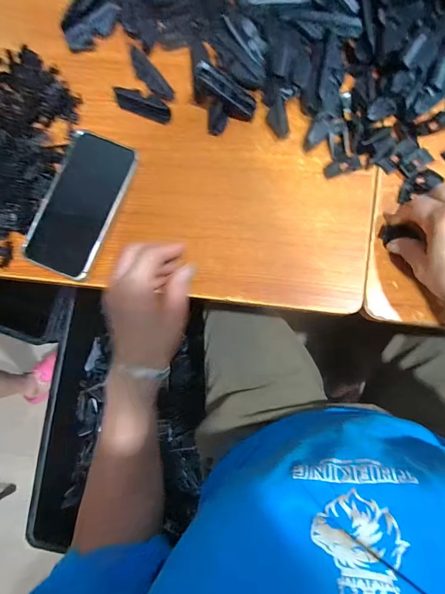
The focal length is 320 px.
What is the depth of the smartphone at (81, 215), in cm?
37.5
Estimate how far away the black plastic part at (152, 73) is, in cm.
37.9
